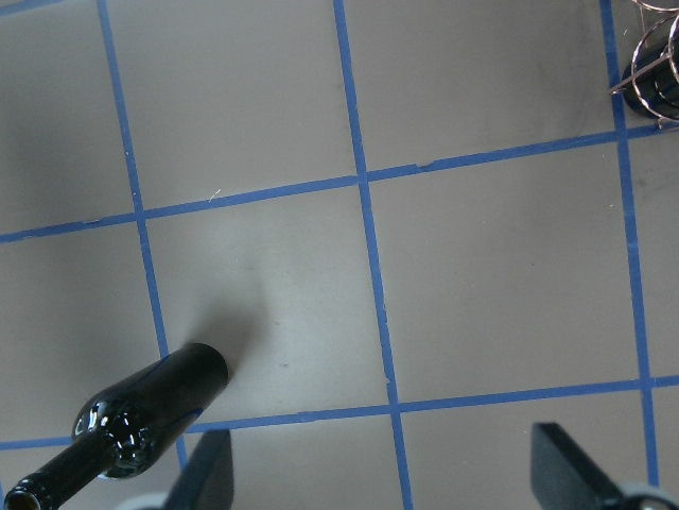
The bottle near <128, 424> sits 27.9 centimeters from the gripper's fingertips.
